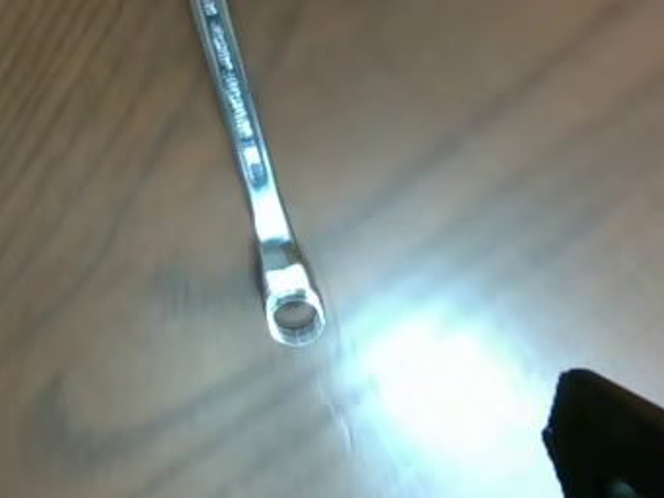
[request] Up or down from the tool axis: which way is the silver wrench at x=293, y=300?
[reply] down
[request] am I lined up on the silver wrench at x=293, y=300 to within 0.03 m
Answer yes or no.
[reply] no
